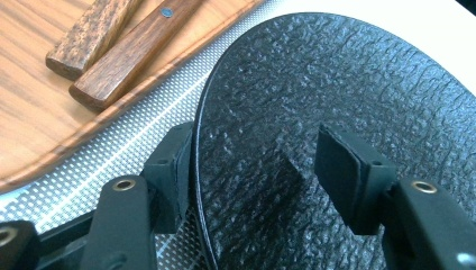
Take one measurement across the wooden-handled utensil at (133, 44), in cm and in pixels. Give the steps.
Real span ≈ 1.5 cm
Edge pixels: (125, 36), (148, 60)
Span in pixels = √((148 − 125)² + (60 − 36)²) = 33 px
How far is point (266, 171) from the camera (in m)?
0.102
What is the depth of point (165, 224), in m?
0.071
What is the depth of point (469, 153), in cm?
15.3
